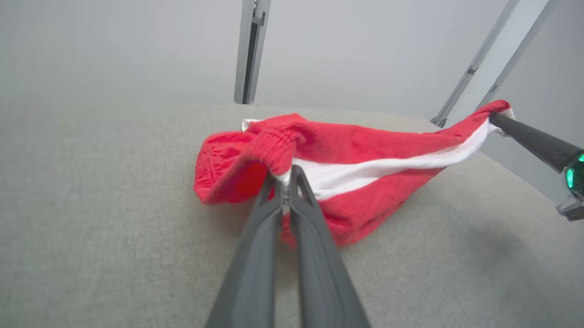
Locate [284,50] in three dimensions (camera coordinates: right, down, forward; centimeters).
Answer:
(-2.4, -32.9, 69.4)

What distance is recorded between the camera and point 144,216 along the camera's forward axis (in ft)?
0.575

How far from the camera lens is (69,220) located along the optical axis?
0.519ft

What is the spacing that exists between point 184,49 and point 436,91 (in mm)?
1064

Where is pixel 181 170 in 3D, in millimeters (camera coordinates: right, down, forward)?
(-110, 15, 221)

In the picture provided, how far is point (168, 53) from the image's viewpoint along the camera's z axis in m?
0.578

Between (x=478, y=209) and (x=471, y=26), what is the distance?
950 mm

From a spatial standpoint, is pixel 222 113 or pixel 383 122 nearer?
pixel 222 113

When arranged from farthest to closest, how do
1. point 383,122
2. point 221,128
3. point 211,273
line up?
point 383,122
point 221,128
point 211,273

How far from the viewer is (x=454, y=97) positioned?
3.555 feet

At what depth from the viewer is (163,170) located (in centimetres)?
21.6

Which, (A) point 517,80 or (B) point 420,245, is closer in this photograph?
(B) point 420,245

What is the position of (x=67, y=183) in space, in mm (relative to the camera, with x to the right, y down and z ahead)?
(-189, 24, 181)

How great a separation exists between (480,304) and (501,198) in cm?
22.6

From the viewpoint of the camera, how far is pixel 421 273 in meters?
0.202

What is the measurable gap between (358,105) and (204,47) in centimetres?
61.2

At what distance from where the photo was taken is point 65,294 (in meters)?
0.126

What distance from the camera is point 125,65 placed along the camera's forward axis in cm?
55.9

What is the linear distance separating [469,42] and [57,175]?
1307mm

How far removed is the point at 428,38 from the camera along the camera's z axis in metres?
0.843

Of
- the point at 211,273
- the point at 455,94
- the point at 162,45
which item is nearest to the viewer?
the point at 211,273

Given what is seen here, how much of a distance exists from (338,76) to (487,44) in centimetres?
72.8

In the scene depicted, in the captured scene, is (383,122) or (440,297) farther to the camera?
(383,122)
